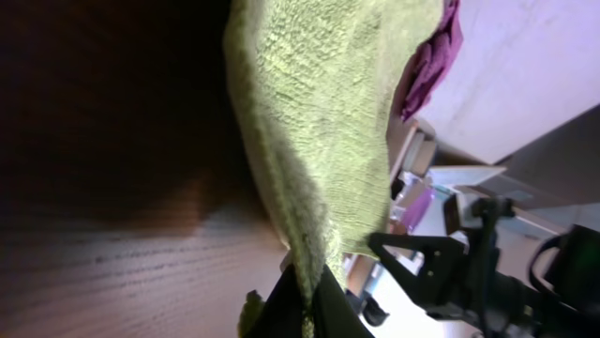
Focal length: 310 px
Farther one, the point at column 192, row 46 or the point at column 576, row 171?

The point at column 576, row 171.

Farther one, the point at column 222, row 218 or the point at column 485, row 183?

The point at column 485, row 183.

Farther one, the point at column 578, row 154 or the point at column 222, row 277?

The point at column 578, row 154.

How far off is the point at column 529, row 102 from whoever took this picture?

Approximately 76.6 cm.

Judging from the image, how far is the point at column 578, row 154 from the point at column 529, row 102?

Approximately 119.9 cm.

Now find how far the point at column 222, row 218 is from the point at column 192, row 46.

Approximately 7.5 cm.

